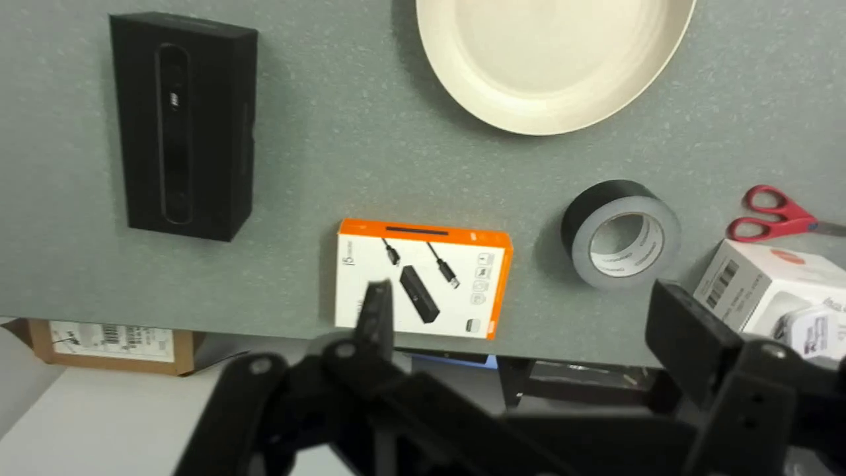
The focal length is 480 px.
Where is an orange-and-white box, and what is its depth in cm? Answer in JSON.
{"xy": [445, 265], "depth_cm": 54.8}
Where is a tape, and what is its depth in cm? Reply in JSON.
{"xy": [621, 229], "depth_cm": 58.2}
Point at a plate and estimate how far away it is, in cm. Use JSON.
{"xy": [544, 63], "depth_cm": 48.9}
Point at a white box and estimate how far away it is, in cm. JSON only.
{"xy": [765, 281], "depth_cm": 52.7}
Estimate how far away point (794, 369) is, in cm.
10.9
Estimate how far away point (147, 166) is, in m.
0.463
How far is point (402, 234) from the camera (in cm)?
54.7
